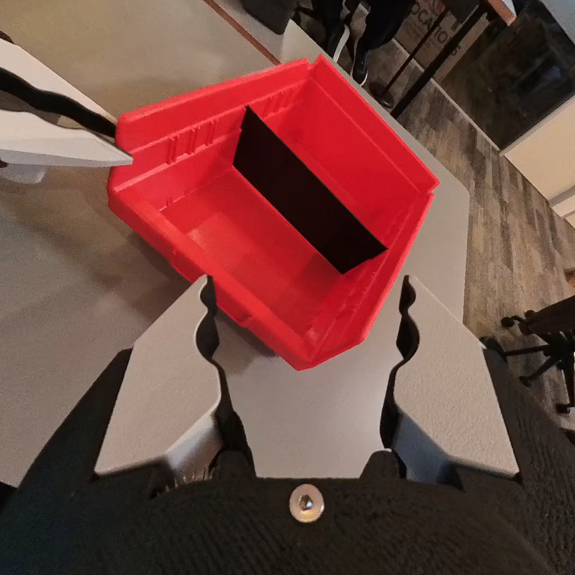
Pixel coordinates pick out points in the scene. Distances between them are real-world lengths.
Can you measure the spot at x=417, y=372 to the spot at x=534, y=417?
About 2.7 cm, straight-line.
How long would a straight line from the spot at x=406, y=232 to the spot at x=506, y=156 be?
419.7 cm
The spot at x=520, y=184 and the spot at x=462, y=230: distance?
That's roughly 375.7 cm.
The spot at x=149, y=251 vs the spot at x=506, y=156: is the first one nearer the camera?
Yes
